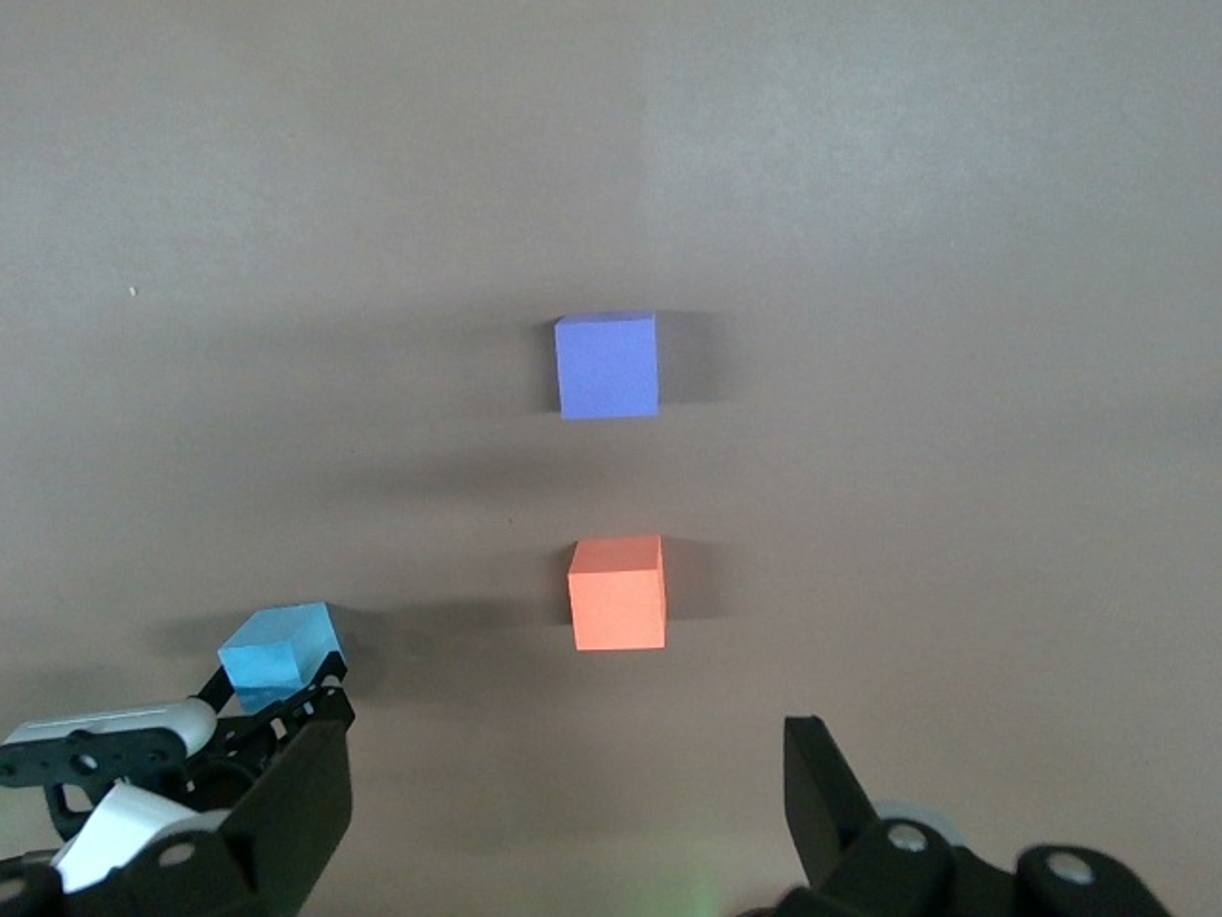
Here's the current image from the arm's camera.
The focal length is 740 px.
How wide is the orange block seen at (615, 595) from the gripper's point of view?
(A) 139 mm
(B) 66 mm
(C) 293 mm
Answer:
B
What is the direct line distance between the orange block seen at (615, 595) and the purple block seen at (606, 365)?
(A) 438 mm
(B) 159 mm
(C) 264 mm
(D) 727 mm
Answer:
B
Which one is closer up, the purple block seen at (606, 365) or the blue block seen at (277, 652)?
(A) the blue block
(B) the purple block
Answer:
B
